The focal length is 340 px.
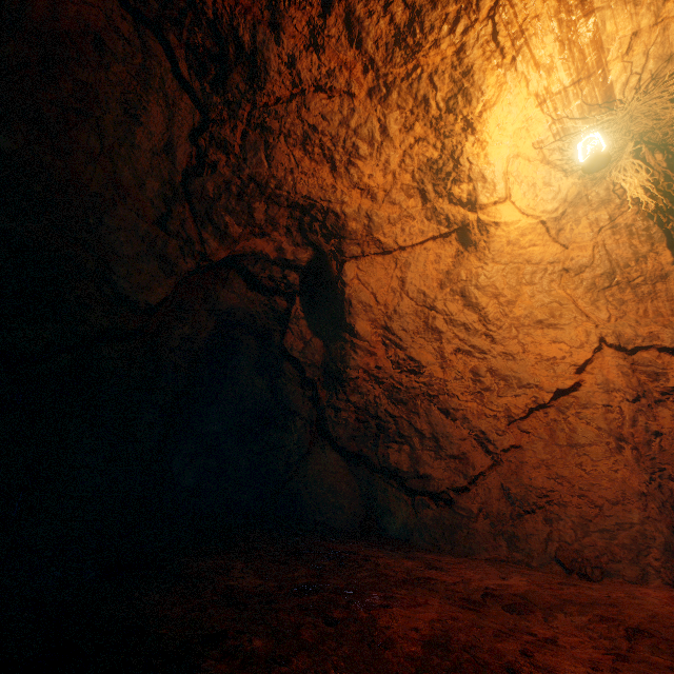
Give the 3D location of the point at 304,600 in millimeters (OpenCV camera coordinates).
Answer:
(-204, 1677, 2143)

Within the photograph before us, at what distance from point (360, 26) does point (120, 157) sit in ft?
8.76

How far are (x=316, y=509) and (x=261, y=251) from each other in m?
3.65

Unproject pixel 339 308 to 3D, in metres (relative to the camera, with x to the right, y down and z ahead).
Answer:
(0.04, -0.45, 5.25)

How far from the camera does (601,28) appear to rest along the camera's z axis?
3.36 m

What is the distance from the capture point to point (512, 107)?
3715 mm

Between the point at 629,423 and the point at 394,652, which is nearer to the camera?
the point at 394,652

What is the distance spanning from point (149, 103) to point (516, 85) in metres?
3.78

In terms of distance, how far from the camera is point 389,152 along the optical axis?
165 inches

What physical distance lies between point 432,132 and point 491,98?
26.2 inches

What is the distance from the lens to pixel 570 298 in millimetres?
4738

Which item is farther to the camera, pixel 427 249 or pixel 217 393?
pixel 217 393

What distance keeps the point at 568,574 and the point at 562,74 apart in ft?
16.3

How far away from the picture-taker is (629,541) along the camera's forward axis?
3.00m

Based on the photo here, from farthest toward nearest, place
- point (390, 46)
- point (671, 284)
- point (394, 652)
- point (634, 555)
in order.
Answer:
point (671, 284)
point (390, 46)
point (634, 555)
point (394, 652)

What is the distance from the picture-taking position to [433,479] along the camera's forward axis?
14.3 feet

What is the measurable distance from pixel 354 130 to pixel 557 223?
317cm

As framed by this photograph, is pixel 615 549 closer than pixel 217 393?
Yes

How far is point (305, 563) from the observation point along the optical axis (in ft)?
9.14

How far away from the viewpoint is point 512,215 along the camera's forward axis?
4.50 m

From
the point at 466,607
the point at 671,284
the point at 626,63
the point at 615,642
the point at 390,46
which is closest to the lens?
the point at 615,642

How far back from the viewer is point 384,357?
5.27 meters

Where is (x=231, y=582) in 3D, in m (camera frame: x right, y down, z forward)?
(-0.73, 1.69, 2.31)
